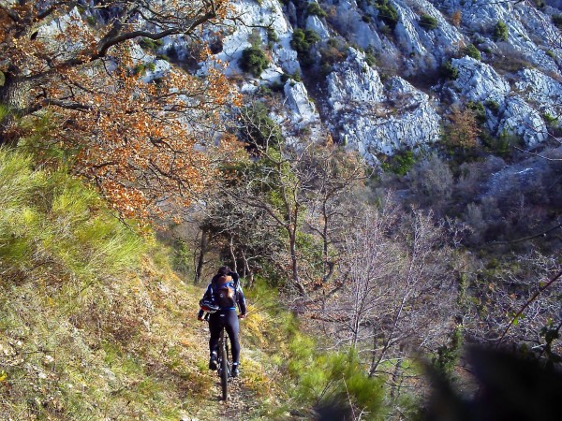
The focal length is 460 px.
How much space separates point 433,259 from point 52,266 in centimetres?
1201

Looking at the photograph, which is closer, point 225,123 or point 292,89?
point 225,123

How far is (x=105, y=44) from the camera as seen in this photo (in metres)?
6.87

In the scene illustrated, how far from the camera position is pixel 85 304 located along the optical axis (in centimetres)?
443

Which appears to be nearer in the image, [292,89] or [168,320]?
[168,320]

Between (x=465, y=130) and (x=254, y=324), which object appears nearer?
(x=254, y=324)

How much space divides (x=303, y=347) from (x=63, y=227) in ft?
16.2

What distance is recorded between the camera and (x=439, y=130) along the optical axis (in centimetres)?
3678

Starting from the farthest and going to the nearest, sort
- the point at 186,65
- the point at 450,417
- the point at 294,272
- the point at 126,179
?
the point at 186,65 → the point at 294,272 → the point at 126,179 → the point at 450,417

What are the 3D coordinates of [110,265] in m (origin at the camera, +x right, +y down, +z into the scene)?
(-1.74, 0.56, 4.67)

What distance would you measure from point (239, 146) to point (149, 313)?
7581mm

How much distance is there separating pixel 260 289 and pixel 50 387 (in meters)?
8.13

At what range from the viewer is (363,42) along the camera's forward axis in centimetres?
4028

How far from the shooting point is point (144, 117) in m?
5.90

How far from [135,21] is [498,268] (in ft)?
43.5

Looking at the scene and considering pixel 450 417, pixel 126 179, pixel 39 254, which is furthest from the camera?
pixel 126 179

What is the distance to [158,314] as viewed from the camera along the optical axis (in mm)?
6406

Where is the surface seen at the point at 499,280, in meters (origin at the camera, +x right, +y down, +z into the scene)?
(6.65, 2.12, 13.84)

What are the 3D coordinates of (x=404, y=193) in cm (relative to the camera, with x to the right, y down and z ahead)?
(825, -116, 3048)

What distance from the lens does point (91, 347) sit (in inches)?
170

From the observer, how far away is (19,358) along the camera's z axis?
329 centimetres

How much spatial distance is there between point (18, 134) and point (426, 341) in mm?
8293

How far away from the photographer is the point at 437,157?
113 feet
